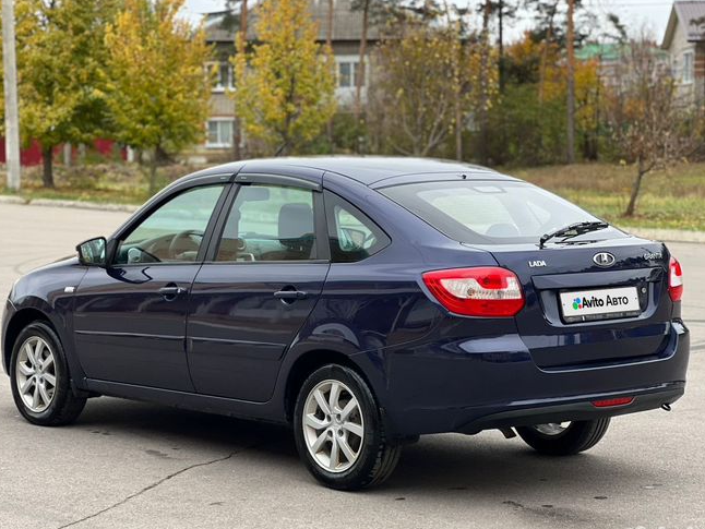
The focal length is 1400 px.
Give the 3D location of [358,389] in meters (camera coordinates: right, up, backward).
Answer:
(0.03, -0.59, -6.58)

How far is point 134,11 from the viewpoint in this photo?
41.1m

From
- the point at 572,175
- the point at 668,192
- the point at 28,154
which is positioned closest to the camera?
the point at 668,192

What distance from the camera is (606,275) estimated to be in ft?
21.5

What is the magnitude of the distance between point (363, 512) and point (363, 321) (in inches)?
34.6

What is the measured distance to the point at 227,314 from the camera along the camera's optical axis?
7.22 meters

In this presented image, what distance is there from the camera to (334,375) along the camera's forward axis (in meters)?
6.72

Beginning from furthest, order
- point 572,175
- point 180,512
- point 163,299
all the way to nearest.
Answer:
point 572,175 → point 163,299 → point 180,512

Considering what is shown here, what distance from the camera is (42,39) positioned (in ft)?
140

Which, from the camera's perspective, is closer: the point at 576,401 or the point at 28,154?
the point at 576,401

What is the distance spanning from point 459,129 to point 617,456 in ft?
148

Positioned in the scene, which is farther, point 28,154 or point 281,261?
point 28,154

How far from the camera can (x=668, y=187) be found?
133 feet

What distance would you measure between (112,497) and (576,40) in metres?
56.3

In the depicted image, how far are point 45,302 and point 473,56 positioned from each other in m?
43.1

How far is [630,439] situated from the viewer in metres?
8.05

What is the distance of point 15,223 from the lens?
28.1 metres

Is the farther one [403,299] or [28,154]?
[28,154]

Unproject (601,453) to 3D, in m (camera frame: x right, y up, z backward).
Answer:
(1.37, -1.03, -7.70)

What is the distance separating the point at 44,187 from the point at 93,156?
1027 inches

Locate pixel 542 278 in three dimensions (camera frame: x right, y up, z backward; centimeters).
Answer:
(86, -6, -638)

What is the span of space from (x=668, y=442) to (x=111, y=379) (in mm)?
3178

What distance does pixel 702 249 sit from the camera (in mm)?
22933
